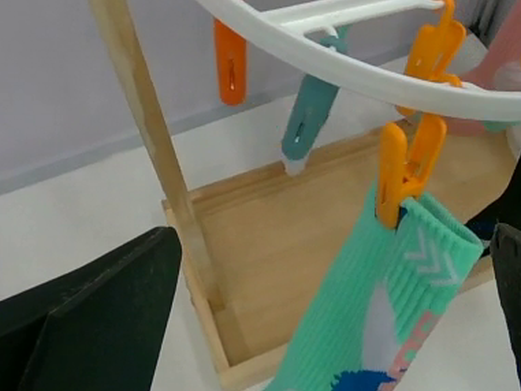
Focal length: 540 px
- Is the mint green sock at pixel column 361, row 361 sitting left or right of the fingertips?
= right
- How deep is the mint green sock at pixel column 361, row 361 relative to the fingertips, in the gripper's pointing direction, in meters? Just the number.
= 0.016
